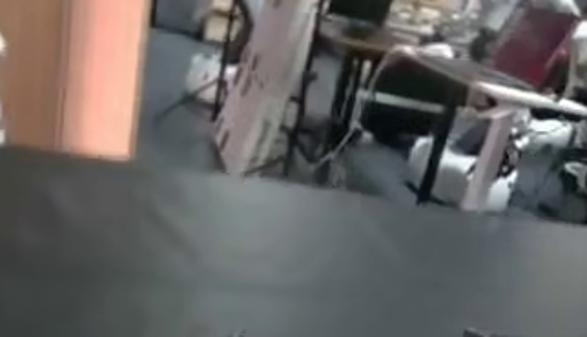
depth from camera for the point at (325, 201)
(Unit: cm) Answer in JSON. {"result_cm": 57.0}
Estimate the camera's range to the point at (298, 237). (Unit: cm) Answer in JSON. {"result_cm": 48.8}
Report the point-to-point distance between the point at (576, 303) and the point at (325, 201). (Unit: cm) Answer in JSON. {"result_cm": 24.0}
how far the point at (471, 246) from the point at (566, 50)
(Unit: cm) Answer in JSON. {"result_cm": 141.1}
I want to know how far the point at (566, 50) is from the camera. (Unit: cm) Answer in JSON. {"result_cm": 172.8}
